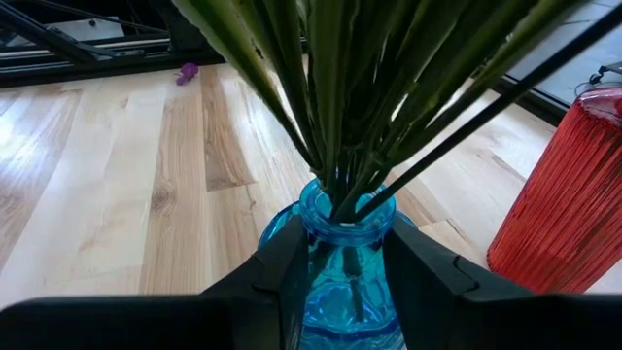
(1) From the wrist camera view, is the red vase near (564, 195) on the gripper's left side? True or false?
Solution: False
(2) How far must the jaws travel forward to reach the level of the red vase near (564, 195)? A rough figure will do. Write numbers in words.
Solution: Four centimetres
(3) Camera-to-blue vase near (342, 262) range? A rough figure will do. Write numbers in words.
Solution: Ten centimetres
